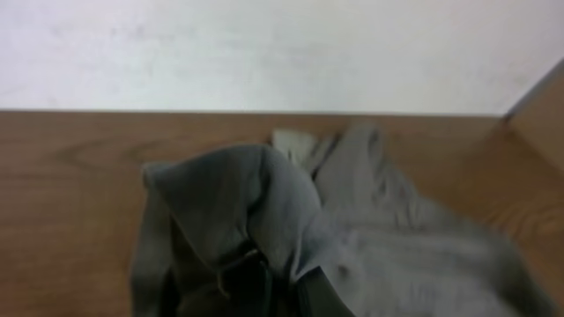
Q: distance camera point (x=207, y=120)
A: 531 millimeters
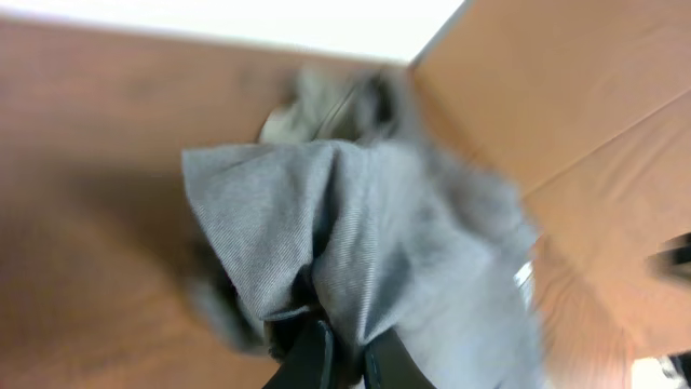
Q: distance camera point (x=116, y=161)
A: 315 millimeters
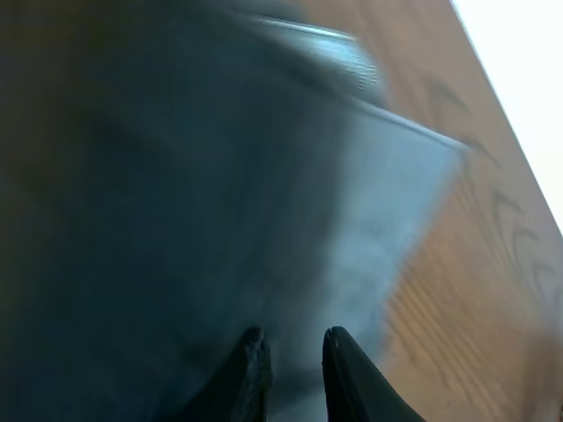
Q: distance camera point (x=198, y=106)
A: 259 millimeters
